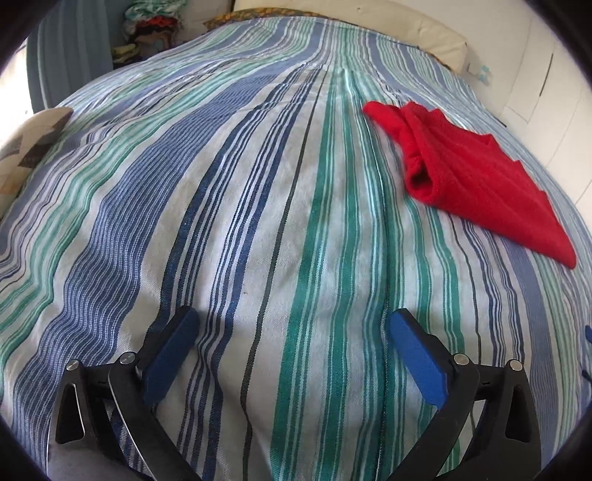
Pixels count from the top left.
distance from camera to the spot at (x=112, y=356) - 0.07 m
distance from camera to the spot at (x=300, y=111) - 0.21 m
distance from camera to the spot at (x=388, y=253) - 0.11 m
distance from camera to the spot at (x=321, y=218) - 0.12 m
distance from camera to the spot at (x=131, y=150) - 0.15 m
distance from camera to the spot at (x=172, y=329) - 0.08 m
